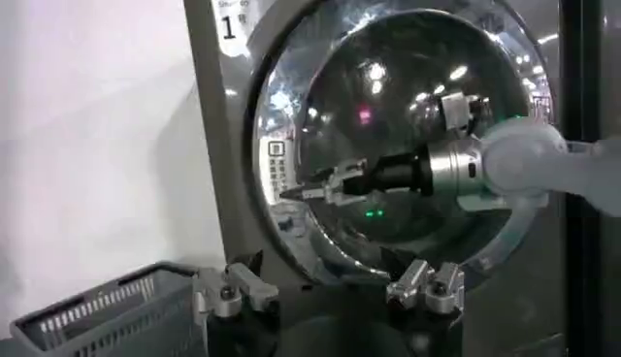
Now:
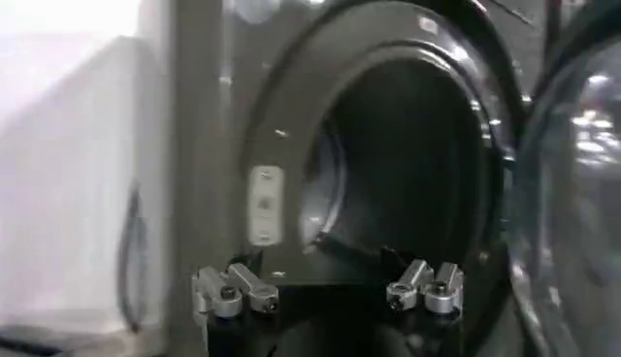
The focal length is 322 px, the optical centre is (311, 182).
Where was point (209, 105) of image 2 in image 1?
[222, 120]
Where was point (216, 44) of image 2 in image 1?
[219, 83]
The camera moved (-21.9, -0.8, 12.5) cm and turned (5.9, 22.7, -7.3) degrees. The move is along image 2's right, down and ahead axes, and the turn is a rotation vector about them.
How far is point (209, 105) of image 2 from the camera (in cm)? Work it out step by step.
Same point in image 1: (222, 120)
Lens distortion: small
Corrected for the turn = (222, 120) rotated by (-5.9, -22.7, 7.3) degrees = (71, 122)
Parallax in x = 71 - 209 = -138 px
Pixels from centre = 71 - 311 = -240 px
Depth = (focal length * move right - pixels from centre * move ahead) / parallax = (322 * (-21.9) - (-240) * 12.5) / (-138) = (-7051.8 - (-3000)) / (-138) = -4051.8 / (-138) = 29.4 cm
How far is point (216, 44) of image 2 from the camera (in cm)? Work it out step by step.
Same point in image 1: (219, 83)
Lens distortion: small
Corrected for the turn = (219, 83) rotated by (-5.9, -22.7, 7.3) degrees = (75, 80)
Parallax in x = 75 - 216 = -141 px
Pixels from centre = 75 - 311 = -236 px
Depth = (focal length * move right - pixels from centre * move ahead) / parallax = (322 * (-21.9) - (-236) * 12.5) / (-141) = (-7051.8 - (-2950)) / (-141) = -4101.8 / (-141) = 29.1 cm
